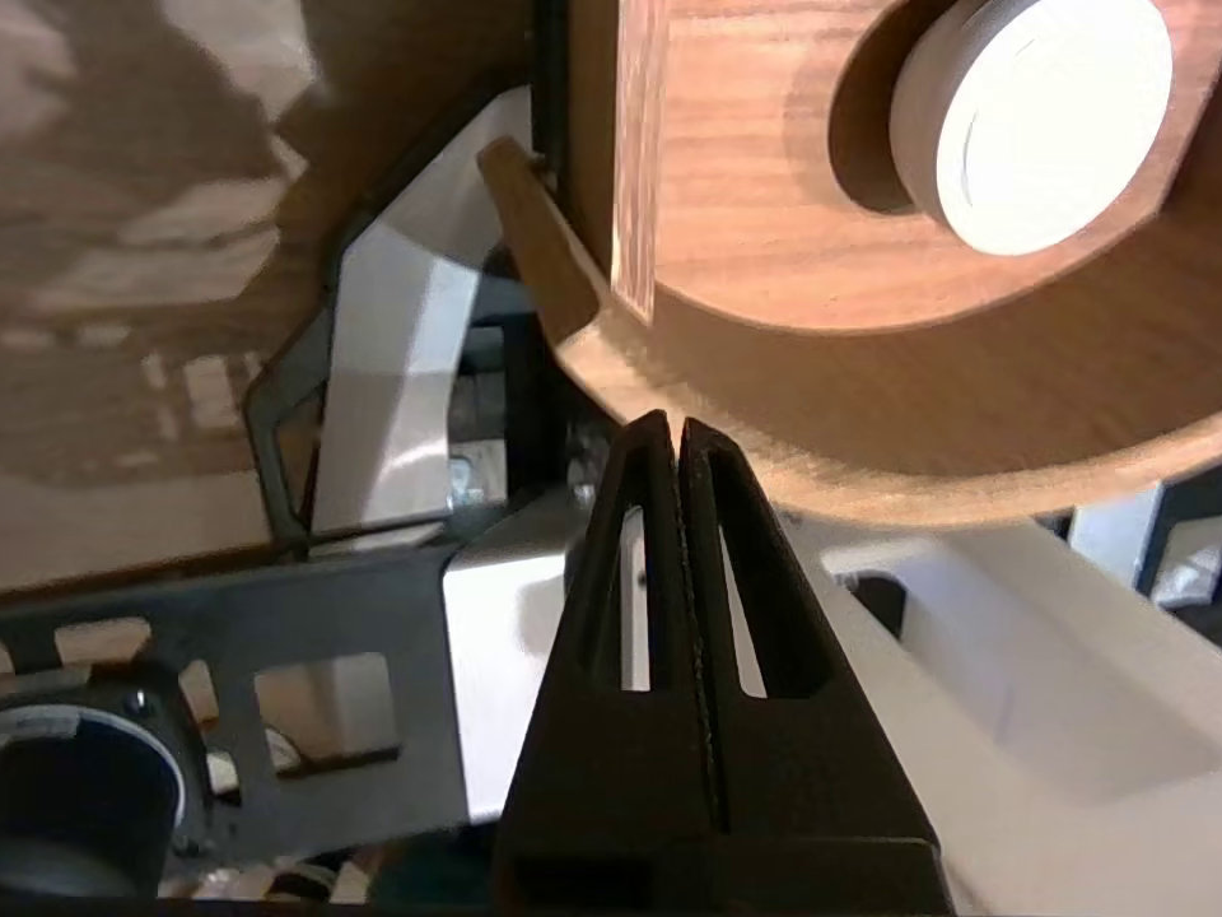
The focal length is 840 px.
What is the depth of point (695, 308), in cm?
32.1
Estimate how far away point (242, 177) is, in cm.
72.8
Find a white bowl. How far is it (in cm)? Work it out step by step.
Location: (1032, 91)
Edges: (891, 127), (1158, 127)
Size in pixels = 1158 − 891 = 267 px
Physical size ≈ 8.2 cm
Distance = focal length × physical size ÷ size in pixels = 840 × 8.2 ÷ 267 = 25.8 cm
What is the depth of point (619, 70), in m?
0.209
